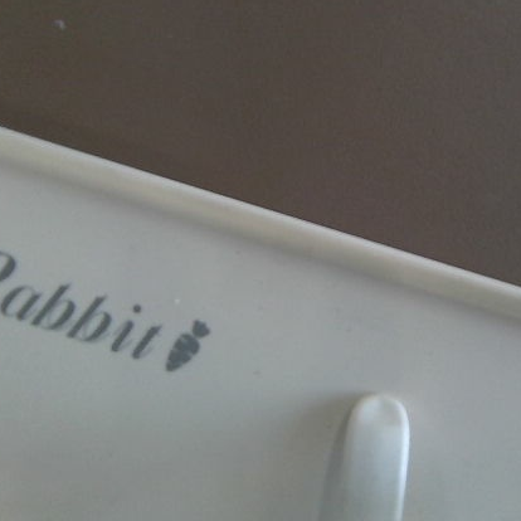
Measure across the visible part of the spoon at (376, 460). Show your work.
True size ≈ 2.1 cm
Edge pixels: (333, 455), (408, 465)
Size in pixels = sqrt((408 - 333)^2 + (465 - 455)^2) = 76 px
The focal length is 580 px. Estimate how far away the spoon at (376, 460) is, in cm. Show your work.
Distance from the camera = focal length * true size / size in pixels = 580 * 2.1 / 76 = 16.0 cm
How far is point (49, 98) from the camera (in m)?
0.176
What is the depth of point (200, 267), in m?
0.171
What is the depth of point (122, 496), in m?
0.170
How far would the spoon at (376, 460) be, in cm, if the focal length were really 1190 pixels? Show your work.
Distance from the camera = focal length * true size / size in pixels = 1190 * 2.1 / 76 = 32.9 cm
